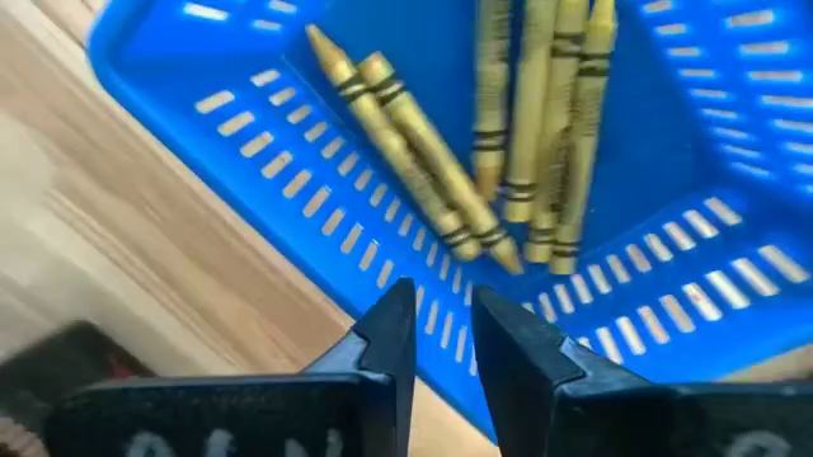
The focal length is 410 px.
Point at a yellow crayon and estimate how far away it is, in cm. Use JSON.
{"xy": [388, 140], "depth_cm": 13.8}
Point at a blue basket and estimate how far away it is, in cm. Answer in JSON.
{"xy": [684, 300], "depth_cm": 13.2}
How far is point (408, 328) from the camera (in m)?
0.078
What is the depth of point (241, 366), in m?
0.205
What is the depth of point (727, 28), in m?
0.099
